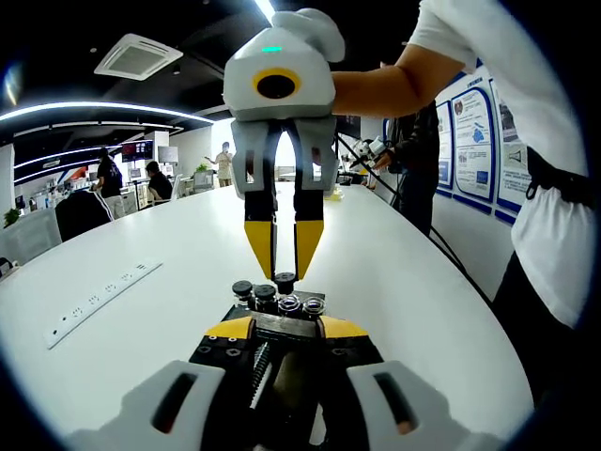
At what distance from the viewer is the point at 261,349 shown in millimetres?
129

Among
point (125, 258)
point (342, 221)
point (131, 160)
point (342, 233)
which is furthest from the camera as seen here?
point (131, 160)

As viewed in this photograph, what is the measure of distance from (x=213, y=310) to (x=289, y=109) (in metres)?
0.229

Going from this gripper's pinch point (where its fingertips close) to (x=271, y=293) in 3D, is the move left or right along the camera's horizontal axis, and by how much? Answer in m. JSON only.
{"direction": "left", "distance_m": 0.021}

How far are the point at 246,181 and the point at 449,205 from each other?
100.63 inches

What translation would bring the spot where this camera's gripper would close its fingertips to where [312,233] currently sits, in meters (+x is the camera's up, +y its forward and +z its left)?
(0.055, 0.028, -0.011)

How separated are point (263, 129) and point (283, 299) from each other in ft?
0.479

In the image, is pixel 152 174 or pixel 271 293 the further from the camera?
pixel 152 174

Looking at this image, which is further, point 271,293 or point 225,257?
point 225,257

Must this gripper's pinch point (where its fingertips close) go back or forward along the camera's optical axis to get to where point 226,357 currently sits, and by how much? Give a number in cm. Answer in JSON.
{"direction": "back", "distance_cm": 5.3}

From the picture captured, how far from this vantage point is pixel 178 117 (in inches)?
181.31

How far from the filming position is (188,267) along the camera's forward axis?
1.027 feet

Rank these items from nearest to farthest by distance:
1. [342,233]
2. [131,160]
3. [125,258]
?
[125,258] < [342,233] < [131,160]

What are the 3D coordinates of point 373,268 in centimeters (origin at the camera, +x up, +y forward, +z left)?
(-6.8, 31.3, -13.8)

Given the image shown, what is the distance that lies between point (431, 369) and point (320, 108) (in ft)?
0.813

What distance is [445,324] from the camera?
0.165 meters

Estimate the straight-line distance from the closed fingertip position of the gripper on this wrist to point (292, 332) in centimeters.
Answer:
3.4

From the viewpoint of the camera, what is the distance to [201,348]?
0.065 m

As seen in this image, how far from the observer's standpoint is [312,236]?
14.4cm

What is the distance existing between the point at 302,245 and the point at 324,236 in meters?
0.328

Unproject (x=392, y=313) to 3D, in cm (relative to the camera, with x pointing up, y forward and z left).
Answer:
(-10.5, 20.4, -12.4)

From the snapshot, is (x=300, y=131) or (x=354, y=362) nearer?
(x=354, y=362)

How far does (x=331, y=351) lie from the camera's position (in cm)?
7.2

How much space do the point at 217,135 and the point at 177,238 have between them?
19.830ft

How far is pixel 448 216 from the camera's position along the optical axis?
1.838 metres

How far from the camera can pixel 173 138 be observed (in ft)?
17.722

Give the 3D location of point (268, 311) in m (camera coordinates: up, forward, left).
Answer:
(-0.074, 0.164, 0.021)
